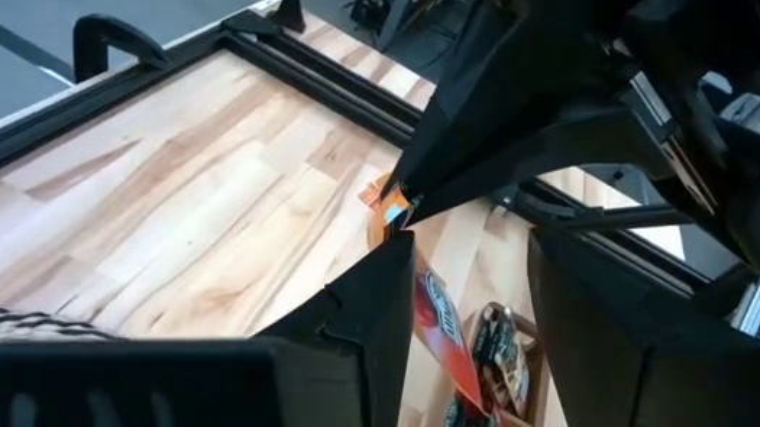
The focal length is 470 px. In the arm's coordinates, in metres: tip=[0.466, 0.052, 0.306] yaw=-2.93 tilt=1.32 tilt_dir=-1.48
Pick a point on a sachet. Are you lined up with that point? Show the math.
Sachet: pixel (432, 304)
Going straight down, the gripper lands at: (421, 326)
Gap right in the picture: about 0.003 m
Gap up in the picture: about 0.008 m
Picture right, in the arm's axes = (cos(yaw), sin(yaw)) = (cos(-2.93), sin(-2.93)) = (-0.978, -0.210)
Picture up, in the arm's axes = (-sin(yaw), cos(yaw)) = (0.210, -0.978)
Move = gap right * picture right + gap up * picture up = 0.003 * (-0.978, -0.210) + 0.008 * (0.210, -0.978) = (-0.001, -0.008) m
Goal = tip + move = (0.466, 0.052) + (-0.001, -0.008) = (0.465, 0.044) m
Distance to move = sqrt((-0.001)^2 + (-0.008)^2) = 0.008 m
Lined up (within 0.02 m)? 0.008 < 0.02, so yes
